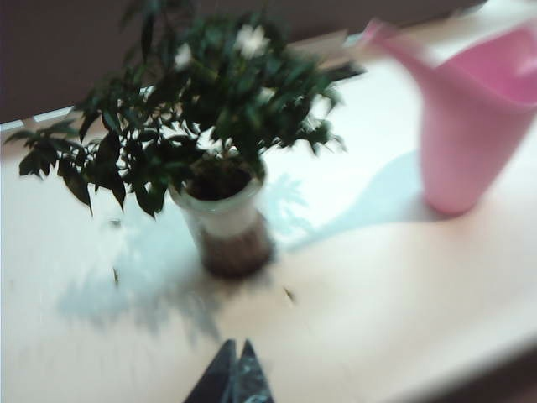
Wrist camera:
| lateral correction for the can at (470, 125) | Right. |
| side offset the plant at (214, 167) | 64 millimetres left. |
| the can at (470, 125) depth (from camera) | 389 millimetres. |
| end effector to the plant at (214, 167) axial | 333 millimetres. |
